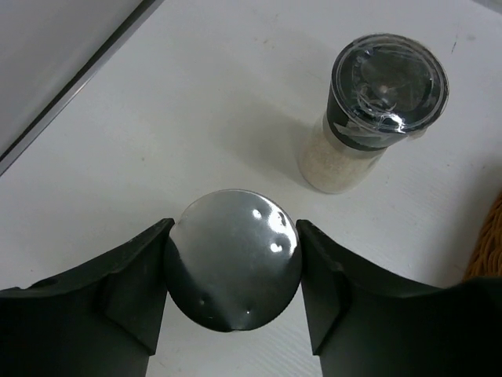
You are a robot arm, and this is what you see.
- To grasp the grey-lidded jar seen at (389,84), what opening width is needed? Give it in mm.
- 52 millimetres.
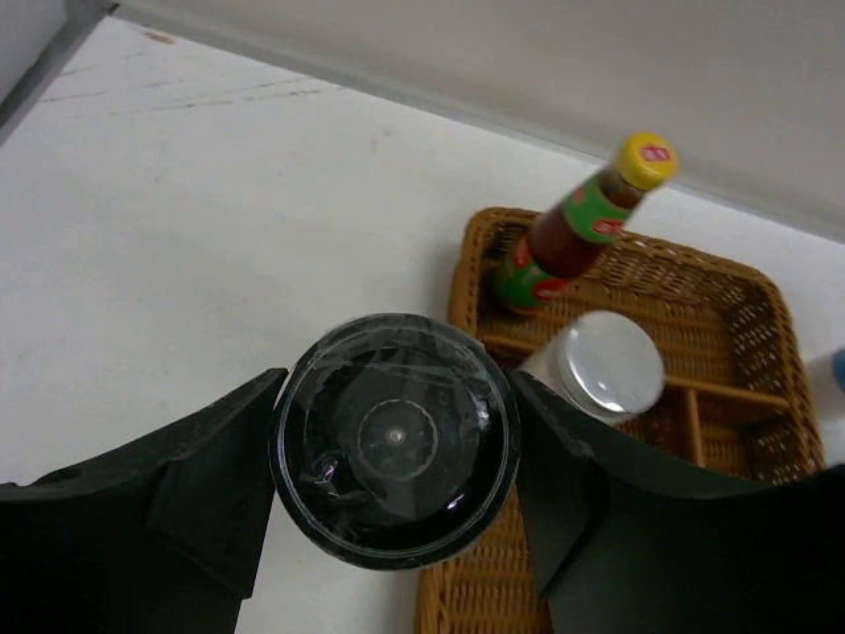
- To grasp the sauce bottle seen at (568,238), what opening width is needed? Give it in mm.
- 41 millimetres.
